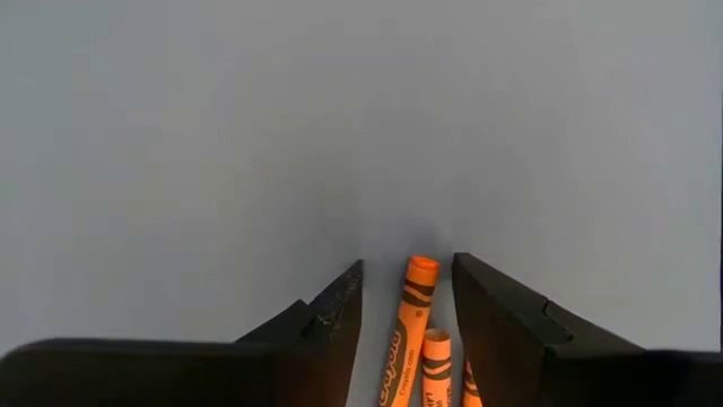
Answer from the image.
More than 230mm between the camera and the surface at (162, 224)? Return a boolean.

False

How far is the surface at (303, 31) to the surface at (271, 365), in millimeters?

Approx. 92mm

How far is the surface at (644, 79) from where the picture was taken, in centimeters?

Approx. 12.0cm

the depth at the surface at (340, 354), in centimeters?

Approx. 7.7cm

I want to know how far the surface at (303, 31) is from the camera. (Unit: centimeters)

Approx. 10.3cm

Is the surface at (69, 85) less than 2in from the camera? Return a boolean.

False

